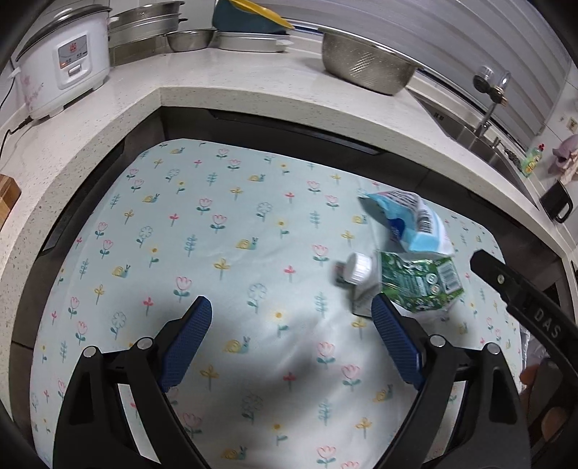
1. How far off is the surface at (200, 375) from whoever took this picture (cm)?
Close to 13.9 centimetres.
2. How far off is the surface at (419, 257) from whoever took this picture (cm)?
Close to 20.0 centimetres.
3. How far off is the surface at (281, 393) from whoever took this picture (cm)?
Close to 14.1 centimetres.
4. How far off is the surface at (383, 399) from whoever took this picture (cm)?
Close to 14.3 centimetres.
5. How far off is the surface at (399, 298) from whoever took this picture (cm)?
Close to 16.4 centimetres.
